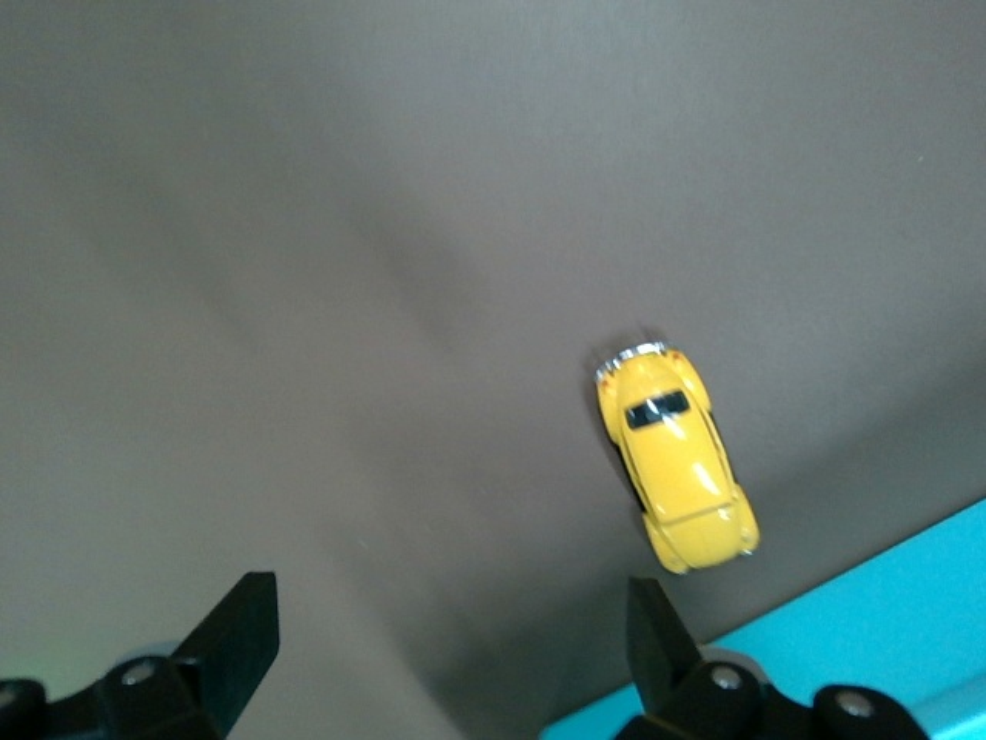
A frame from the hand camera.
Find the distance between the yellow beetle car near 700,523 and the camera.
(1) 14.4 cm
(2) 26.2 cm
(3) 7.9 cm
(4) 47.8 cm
(2) 26.2 cm
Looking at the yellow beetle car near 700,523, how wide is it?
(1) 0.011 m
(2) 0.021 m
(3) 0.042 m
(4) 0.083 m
(3) 0.042 m
